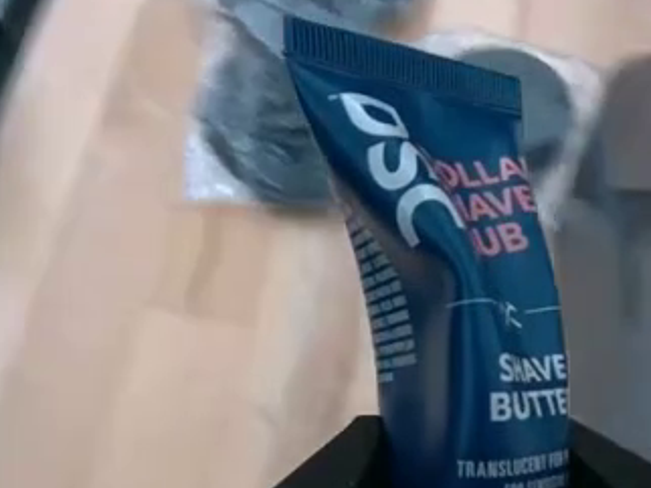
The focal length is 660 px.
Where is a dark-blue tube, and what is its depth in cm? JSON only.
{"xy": [457, 347], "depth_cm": 8.2}
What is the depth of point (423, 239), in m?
0.08
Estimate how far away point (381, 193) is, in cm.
8.6
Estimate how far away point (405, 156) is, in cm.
8.6
